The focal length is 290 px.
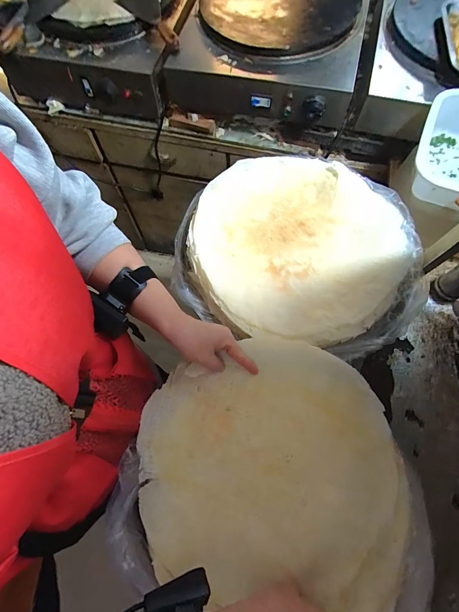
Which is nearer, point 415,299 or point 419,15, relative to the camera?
point 415,299

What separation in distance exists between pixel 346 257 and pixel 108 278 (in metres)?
0.38

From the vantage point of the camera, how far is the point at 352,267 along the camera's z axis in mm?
492

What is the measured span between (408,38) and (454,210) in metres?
0.41

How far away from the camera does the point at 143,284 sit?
1.234 ft

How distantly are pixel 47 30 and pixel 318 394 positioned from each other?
42.57 inches

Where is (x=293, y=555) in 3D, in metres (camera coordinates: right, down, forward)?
(0.082, 0.327, 0.359)

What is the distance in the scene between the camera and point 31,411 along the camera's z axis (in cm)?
18.4

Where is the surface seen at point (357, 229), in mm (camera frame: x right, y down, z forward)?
(223, -130, 530)

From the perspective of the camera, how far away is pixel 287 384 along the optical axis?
1.409ft

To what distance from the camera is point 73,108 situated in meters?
0.86

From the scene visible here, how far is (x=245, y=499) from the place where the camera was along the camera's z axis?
15.26 inches

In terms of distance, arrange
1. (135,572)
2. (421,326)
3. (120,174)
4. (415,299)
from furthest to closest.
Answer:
1. (120,174)
2. (421,326)
3. (415,299)
4. (135,572)

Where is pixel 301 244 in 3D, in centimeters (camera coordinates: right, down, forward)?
(12.6, -10.3, 52.4)

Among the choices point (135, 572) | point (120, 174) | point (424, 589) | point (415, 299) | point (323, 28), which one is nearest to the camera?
point (424, 589)

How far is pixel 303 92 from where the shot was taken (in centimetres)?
68.6

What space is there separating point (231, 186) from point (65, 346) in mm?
433

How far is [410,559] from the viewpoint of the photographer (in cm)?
36.9

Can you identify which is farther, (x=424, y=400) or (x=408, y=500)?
(x=424, y=400)

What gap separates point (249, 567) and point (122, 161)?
1.08 meters

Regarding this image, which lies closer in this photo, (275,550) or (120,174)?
(275,550)

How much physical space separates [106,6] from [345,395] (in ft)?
3.41

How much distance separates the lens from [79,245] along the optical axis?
35.2 centimetres
